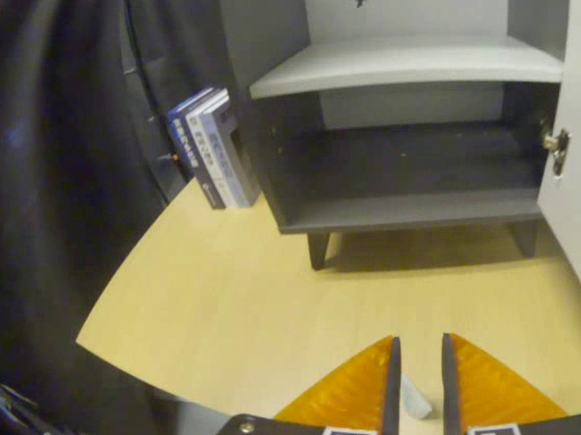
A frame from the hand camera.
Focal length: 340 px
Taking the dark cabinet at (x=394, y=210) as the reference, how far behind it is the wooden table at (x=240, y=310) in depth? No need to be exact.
8 centimeters
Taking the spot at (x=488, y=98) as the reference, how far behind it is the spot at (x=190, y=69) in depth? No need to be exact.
30 centimeters
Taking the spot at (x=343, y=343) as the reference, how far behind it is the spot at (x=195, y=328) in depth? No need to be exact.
9 centimeters
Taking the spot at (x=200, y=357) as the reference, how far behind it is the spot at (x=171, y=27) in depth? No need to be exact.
29 centimeters
